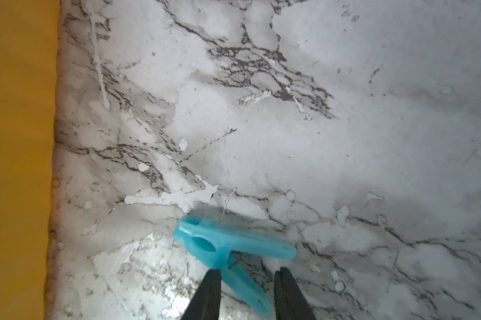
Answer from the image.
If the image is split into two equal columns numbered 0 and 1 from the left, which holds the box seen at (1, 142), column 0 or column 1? column 0
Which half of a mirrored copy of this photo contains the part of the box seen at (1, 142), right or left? right
